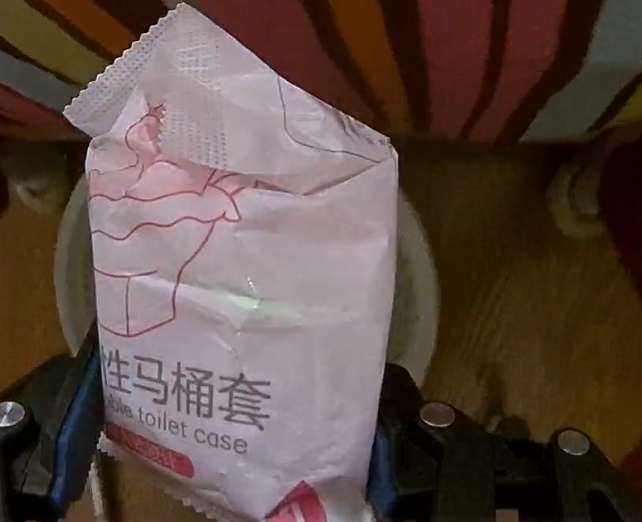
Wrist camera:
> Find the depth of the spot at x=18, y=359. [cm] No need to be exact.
58
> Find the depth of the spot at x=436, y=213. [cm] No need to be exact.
49
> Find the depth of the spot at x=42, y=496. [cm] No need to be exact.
6
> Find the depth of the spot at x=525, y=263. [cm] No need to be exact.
48
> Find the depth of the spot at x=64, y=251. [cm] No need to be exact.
29
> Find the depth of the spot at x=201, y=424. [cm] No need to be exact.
8
